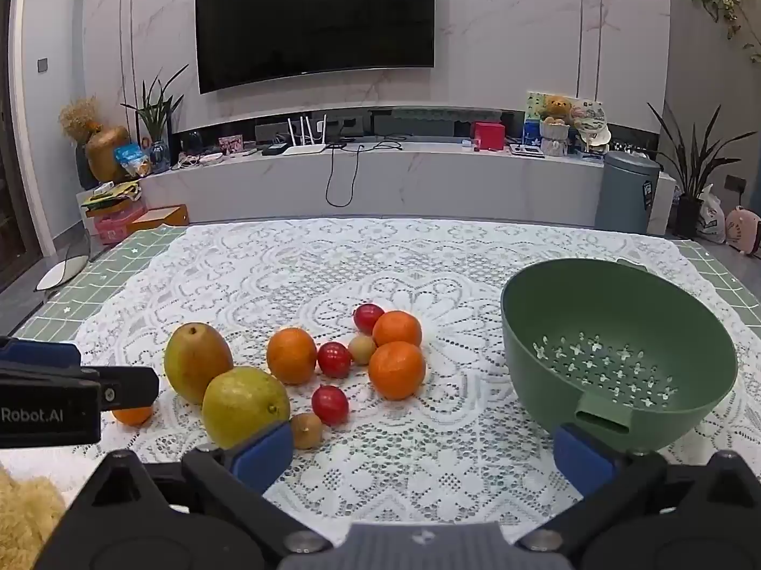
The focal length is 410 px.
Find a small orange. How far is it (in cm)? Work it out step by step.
Pixel: (396, 366)
Endpoints: (370, 380), (424, 360)
Size in the image = √((424 - 370)² + (380 - 360)²) = 58 px
True size ≈ 4.5 cm
Depth = focal length × true size / size in the image = 410 × 4.5 / 58 = 31.8 cm
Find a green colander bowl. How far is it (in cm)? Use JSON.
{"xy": [614, 352], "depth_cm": 37.0}
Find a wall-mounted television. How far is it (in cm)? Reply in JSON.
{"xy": [262, 21], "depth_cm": 141.8}
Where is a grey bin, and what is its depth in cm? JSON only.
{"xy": [629, 179], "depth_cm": 141.5}
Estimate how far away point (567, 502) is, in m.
0.243
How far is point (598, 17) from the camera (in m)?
1.392
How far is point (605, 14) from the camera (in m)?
1.377
